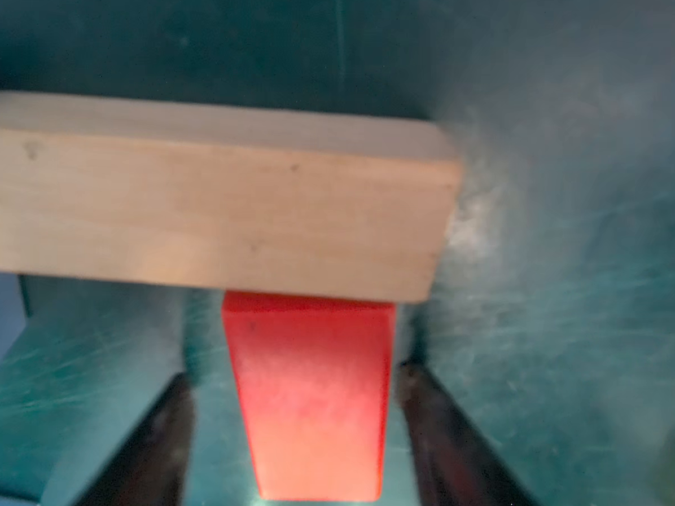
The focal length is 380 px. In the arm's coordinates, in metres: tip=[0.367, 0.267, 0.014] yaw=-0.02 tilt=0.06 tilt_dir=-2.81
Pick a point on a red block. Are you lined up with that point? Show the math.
Red block: pixel (307, 393)
Spot straight below the gripper: (307, 416)
Offset right in the picture ≈ 0.000 m
Offset up in the picture ≈ 0.022 m
Picture right, in the arm's axes = (cos(yaw), sin(yaw)) = (cos(-0.02), sin(-0.02)) = (1.000, -0.020)
Picture up, in the arm's axes = (-sin(yaw), cos(yaw)) = (0.020, 1.000)
Move = offset right * picture right + offset up * picture up = 0.000 * (1.000, -0.020) + 0.022 * (0.020, 1.000) = (0.000, 0.022) m
Target = tip + move = (0.367, 0.267) + (0.000, 0.022) = (0.367, 0.289) m
Distance to move = sqrt(0.000^2 + 0.022^2) = 0.022 m
Lined up (within 0.02 m)? 0.022 >= 0.02, so no
